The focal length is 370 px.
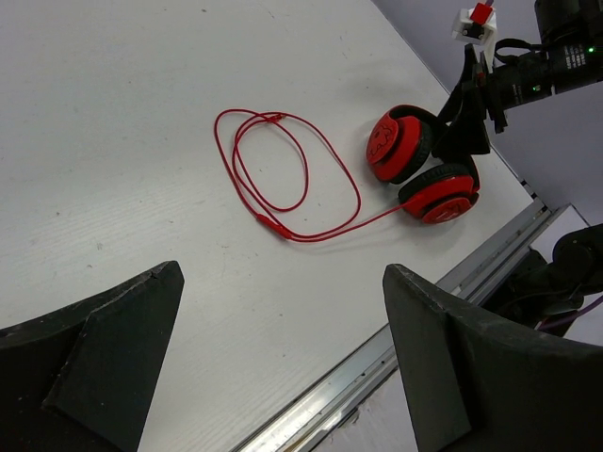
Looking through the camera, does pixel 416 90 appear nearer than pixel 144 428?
No

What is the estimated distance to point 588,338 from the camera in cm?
53.9

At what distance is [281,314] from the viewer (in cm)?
36.2

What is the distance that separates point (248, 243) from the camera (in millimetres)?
381

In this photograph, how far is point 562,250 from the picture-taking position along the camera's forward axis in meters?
0.430

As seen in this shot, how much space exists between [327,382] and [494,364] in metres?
0.308

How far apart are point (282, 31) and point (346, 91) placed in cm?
13.6

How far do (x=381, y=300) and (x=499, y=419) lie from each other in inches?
14.09

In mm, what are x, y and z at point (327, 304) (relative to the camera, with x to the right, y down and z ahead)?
(34, 78, 387)

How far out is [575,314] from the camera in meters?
0.539

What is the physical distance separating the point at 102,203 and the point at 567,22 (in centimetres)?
51.3

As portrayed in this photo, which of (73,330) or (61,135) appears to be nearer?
(73,330)

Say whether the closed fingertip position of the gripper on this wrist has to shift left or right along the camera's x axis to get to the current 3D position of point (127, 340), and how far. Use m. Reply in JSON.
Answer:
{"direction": "left", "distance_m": 0.042}

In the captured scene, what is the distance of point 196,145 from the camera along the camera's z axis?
0.408 m

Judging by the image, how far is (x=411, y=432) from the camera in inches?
14.14

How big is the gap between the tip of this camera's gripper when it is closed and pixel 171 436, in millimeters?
213

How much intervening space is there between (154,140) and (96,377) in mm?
342

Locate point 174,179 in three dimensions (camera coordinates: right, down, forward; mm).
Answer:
(-123, -52, 379)

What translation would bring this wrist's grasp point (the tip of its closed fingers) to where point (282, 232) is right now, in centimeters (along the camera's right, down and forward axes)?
(-0.8, -1.4, 24.8)

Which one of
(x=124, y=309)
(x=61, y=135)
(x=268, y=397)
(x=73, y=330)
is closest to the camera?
(x=73, y=330)

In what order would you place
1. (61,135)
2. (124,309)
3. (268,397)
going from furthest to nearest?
(61,135)
(268,397)
(124,309)

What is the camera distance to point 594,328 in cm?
55.5

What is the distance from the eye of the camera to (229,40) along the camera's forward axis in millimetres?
507

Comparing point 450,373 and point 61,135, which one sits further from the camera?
point 61,135

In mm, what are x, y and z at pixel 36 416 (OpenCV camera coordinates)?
(-49, 36, 70)

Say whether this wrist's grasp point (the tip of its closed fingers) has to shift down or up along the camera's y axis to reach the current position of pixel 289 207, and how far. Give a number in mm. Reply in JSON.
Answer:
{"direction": "up", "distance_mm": 42}

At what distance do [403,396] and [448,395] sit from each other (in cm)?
32.4
